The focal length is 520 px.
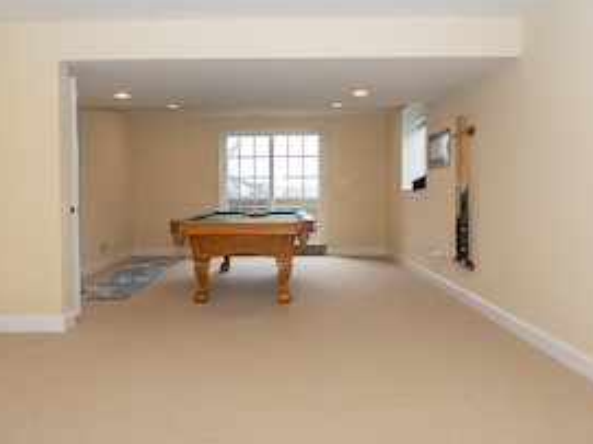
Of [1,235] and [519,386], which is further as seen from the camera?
[1,235]

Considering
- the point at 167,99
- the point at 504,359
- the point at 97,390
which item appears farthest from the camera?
the point at 167,99

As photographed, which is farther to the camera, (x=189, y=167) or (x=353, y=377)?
(x=189, y=167)

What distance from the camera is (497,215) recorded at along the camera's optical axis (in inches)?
167

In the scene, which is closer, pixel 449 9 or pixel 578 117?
pixel 578 117

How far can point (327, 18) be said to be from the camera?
3.76 metres

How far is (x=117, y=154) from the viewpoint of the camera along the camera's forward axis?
25.3 ft

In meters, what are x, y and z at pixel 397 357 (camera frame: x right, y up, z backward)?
(0.63, -0.86, -3.38)

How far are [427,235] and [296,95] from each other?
2313mm

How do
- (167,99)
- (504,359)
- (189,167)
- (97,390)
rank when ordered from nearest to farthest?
(97,390)
(504,359)
(167,99)
(189,167)

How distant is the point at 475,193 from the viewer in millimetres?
4735

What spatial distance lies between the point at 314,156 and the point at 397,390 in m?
6.02

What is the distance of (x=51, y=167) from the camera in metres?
3.80

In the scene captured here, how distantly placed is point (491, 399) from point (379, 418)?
65 cm

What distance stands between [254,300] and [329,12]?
9.12ft

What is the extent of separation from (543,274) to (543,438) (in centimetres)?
149

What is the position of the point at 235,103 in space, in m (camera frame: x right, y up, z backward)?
(-0.75, 1.40, -6.09)

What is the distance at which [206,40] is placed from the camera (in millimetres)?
3746

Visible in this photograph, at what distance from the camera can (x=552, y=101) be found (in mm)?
3387

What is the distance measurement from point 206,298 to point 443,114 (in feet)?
10.6

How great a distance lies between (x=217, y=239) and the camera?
5082 millimetres

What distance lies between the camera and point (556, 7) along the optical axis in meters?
3.32

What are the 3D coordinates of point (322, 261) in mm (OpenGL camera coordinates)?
(357, -583, -7815)
